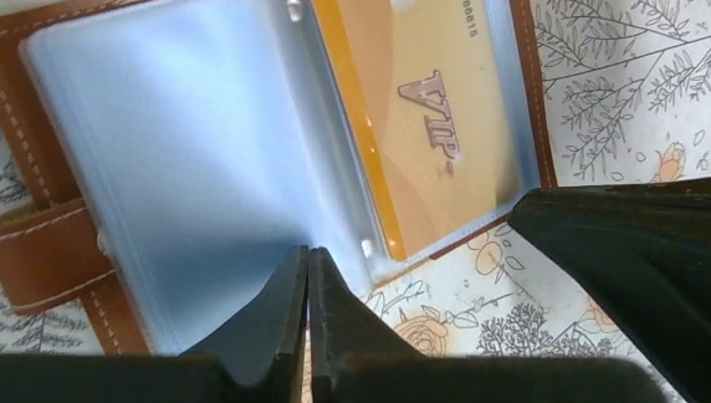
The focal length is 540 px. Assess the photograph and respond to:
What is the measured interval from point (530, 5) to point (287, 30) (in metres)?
0.094

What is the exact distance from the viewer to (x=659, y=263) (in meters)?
0.151

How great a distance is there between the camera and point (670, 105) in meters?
0.233

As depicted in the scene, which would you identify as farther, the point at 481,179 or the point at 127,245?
the point at 481,179

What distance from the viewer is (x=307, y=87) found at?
142 millimetres

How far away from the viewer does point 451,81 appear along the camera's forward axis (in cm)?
16.3

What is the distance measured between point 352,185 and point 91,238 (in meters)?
0.071

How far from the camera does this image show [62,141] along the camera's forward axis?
0.116 meters

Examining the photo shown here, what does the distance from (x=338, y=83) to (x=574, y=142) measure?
11.0 centimetres

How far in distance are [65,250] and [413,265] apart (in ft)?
0.345

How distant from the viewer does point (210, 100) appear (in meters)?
0.127

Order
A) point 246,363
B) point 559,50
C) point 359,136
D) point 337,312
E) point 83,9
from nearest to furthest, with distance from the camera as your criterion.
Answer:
point 246,363, point 337,312, point 83,9, point 359,136, point 559,50

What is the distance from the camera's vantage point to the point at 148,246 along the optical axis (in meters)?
0.125

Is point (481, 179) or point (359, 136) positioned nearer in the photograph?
point (359, 136)

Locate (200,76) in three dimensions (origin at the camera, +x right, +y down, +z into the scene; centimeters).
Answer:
(-3.7, -3.0, 12.5)

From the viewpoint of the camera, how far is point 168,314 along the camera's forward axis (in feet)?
0.429

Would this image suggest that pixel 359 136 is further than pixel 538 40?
No

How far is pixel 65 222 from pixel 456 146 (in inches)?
4.41

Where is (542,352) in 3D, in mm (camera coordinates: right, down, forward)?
(75, 60, 221)

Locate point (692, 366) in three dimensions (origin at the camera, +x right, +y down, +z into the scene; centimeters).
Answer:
(9.9, 4.9, 16.5)

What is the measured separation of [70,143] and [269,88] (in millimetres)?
49

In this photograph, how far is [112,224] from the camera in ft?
0.393

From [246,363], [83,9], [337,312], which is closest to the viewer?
[246,363]
